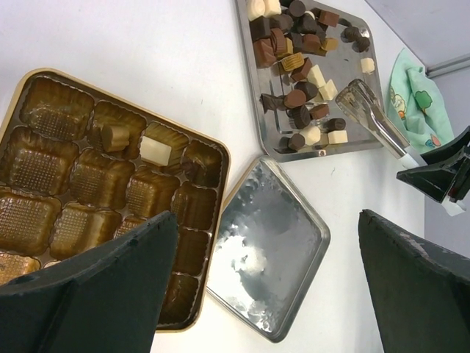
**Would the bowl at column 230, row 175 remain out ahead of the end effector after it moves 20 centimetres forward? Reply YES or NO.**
not visible

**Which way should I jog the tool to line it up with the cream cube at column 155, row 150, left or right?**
left

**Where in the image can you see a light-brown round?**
column 114, row 137

